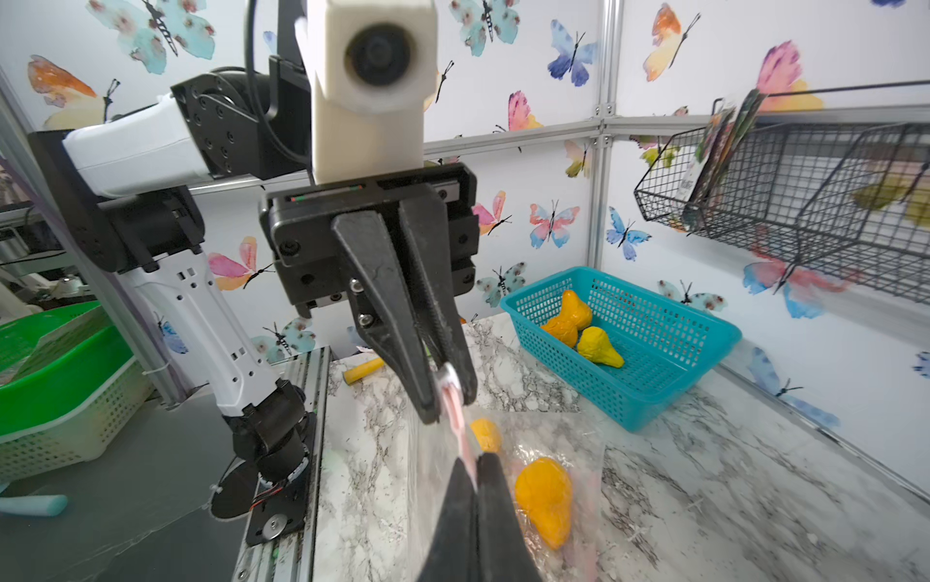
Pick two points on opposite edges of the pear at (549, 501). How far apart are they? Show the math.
Physical span ≈ 6.2 cm
Opposite edges: (528, 517), (572, 485)
Span in pixels = √((572 − 528)² + (517 − 485)²) = 54 px
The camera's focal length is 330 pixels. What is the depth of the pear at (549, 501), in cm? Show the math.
Distance = focal length × physical span / span in pixels = 330 × 6.2 / 54 = 37.9 cm
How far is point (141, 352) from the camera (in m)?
0.607
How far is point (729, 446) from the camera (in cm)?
47.1
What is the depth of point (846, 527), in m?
0.374
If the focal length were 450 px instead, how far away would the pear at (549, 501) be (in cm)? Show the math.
Distance = focal length × physical span / span in pixels = 450 × 6.2 / 54 = 51.7 cm
